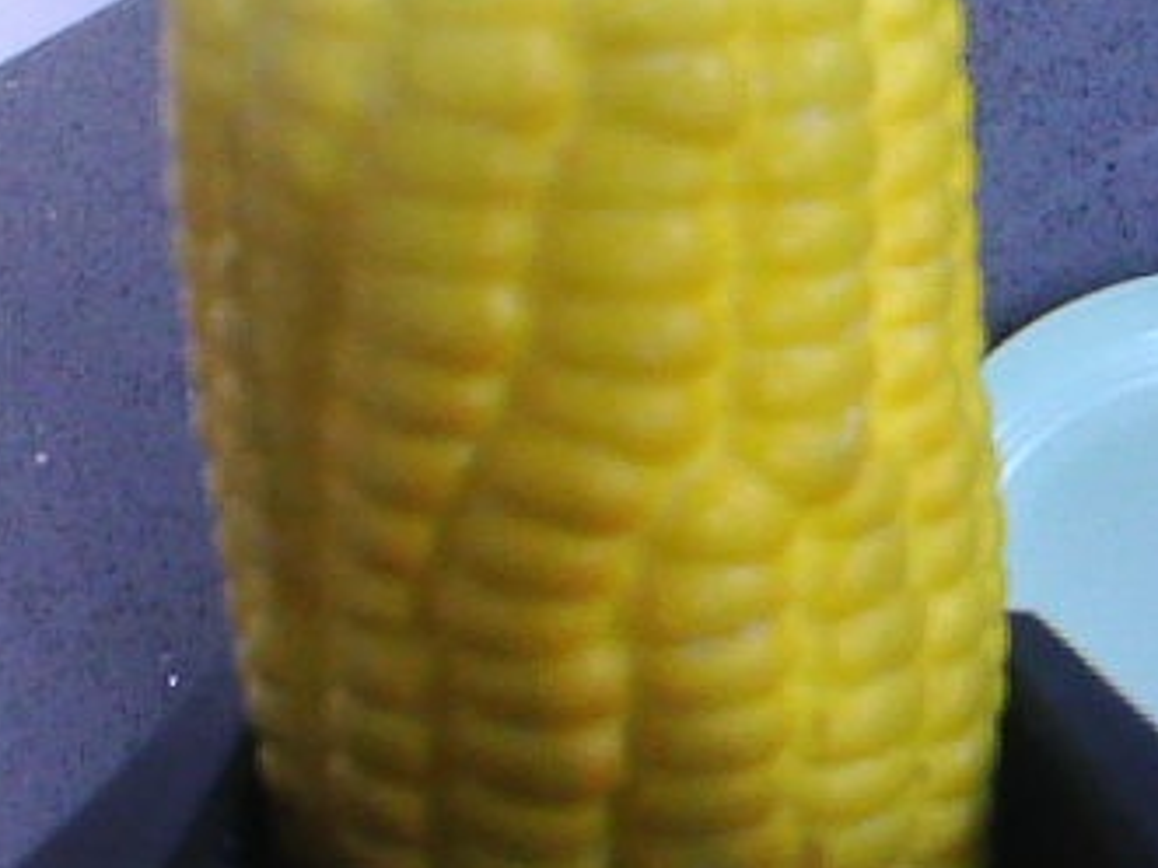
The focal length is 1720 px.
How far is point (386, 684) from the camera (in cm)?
9.1
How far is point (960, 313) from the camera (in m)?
0.096
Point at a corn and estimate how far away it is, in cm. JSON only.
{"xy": [575, 159], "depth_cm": 8.1}
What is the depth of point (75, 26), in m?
0.597
